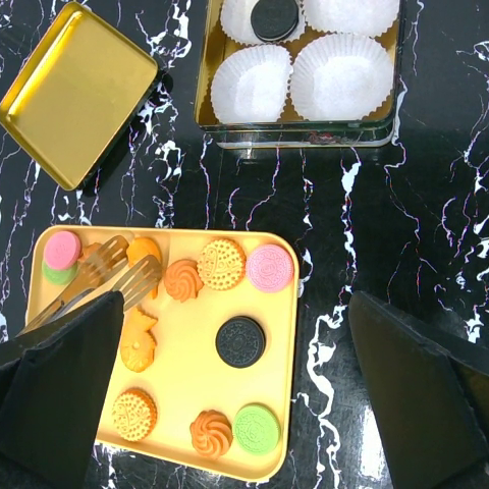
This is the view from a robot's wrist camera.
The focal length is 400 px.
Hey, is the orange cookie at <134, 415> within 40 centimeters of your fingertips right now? Yes.
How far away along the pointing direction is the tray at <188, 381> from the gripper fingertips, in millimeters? 70 millimeters in the pointing direction.
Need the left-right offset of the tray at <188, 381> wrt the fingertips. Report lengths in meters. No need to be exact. Looks like 0.05 meters to the left.
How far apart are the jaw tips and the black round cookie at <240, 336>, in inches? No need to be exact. 9 inches away.
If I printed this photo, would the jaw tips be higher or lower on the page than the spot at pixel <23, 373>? The jaw tips are higher in the photo.
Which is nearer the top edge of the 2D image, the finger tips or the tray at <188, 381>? The finger tips are nearer the top of the 2D image than the tray at <188, 381>.
